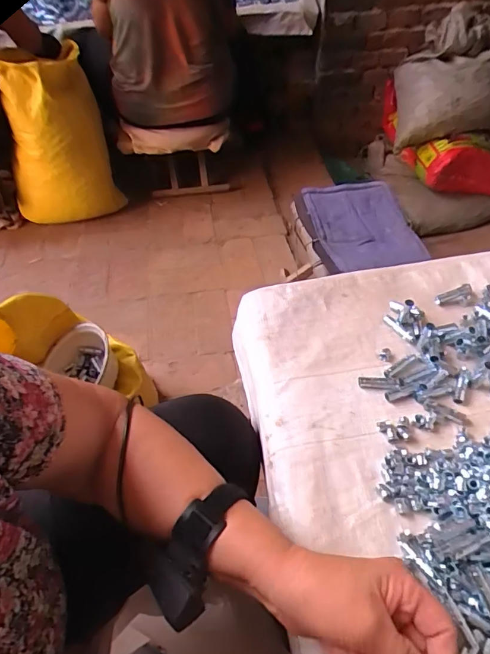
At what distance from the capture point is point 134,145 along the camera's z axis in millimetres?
1369

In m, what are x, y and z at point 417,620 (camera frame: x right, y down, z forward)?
(0.120, 0.204, 0.308)

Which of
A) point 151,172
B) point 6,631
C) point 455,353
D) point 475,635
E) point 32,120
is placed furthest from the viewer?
point 151,172

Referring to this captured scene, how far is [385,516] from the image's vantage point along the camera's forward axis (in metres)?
0.416

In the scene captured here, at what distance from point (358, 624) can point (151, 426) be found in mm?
232

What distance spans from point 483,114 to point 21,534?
2146mm

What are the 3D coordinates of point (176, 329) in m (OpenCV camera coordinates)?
(-0.192, 0.008, 1.219)

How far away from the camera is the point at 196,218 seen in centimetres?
154.7

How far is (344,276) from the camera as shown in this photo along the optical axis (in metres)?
0.612

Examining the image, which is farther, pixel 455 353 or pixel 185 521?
pixel 455 353

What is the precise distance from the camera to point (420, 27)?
1.915m

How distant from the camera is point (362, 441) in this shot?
0.463m

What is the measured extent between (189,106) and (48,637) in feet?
4.289

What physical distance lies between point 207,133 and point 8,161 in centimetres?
62.0

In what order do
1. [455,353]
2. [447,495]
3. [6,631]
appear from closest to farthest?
[6,631] → [447,495] → [455,353]

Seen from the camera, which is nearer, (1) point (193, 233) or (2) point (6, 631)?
(2) point (6, 631)

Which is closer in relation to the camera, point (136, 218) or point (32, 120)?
point (32, 120)

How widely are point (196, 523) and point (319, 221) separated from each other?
829 mm

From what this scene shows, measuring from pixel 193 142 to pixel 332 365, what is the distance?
1.104 m

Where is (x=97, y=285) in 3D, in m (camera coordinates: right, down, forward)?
(-0.465, -0.131, 1.379)

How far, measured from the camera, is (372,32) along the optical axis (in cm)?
183.0

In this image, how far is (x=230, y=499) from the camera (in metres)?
0.365

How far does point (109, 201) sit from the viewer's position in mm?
1469
